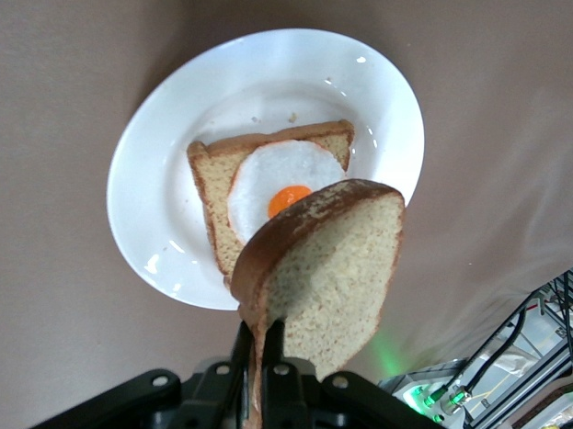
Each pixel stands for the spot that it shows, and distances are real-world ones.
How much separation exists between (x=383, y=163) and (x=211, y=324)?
0.23 meters

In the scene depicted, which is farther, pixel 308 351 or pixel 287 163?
pixel 287 163

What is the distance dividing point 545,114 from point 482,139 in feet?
0.23

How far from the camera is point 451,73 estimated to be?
0.876 ft

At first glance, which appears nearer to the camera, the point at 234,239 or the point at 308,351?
the point at 308,351

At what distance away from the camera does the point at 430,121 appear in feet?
0.95

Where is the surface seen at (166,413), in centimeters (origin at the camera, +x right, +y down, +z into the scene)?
(-3.6, 5.9, 10.5)

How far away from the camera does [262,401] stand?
9.9cm

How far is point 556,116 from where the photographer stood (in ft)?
1.10

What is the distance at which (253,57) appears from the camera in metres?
0.18

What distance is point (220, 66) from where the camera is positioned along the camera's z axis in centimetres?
18.1

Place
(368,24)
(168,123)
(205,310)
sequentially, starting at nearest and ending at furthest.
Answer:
(168,123), (368,24), (205,310)

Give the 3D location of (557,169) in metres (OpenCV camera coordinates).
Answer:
(0.300, -0.050, 0.389)

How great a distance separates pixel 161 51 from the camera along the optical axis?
196 mm

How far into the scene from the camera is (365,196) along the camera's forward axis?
156 mm

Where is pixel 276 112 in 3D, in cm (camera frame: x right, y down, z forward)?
(-0.7, -6.6, 22.9)

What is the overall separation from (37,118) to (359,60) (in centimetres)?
18.4

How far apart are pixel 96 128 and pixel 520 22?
303 millimetres

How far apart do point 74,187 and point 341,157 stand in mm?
178

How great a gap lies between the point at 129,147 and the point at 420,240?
0.31 meters

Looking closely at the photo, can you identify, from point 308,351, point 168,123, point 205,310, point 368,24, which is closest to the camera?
point 308,351

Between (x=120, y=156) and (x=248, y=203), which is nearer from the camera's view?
(x=120, y=156)

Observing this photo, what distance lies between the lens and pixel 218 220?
0.800ft
